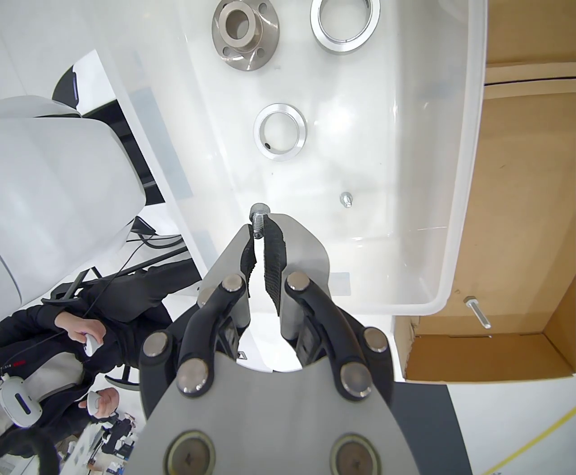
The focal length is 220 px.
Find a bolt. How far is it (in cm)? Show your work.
Position in the image: (477, 311)
Edges: (467, 296), (489, 329)
Span in the image = √((489 − 467)² + (329 − 296)²) = 40 px
Physical span ≈ 4.3 cm
Depth = focal length × physical span / span in the image = 220 × 4.3 / 40 = 23.6 cm
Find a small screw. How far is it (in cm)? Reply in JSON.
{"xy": [257, 215], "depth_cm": 13.0}
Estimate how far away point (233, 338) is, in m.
0.085
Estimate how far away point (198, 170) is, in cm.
20.3
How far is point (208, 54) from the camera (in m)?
0.186
